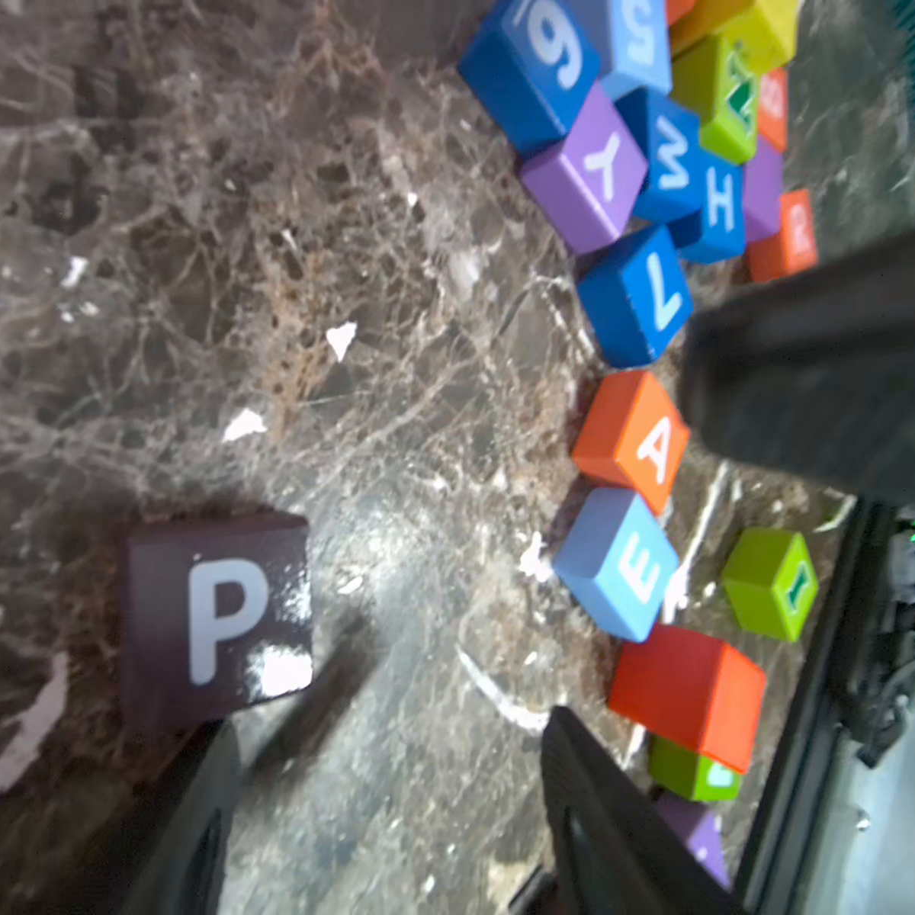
Operator: Estimate depth: the green block at column 769, row 579. I need it in m. Answer in a sentence.
Robot: The distance from the camera to the green block at column 769, row 579 comes out to 0.188 meters.
Operator: Planning a pinch grasp on the green block at column 769, row 579: how wide is it? I need it in m. Answer in a sentence.
Robot: For the green block at column 769, row 579, the width is 0.035 meters.
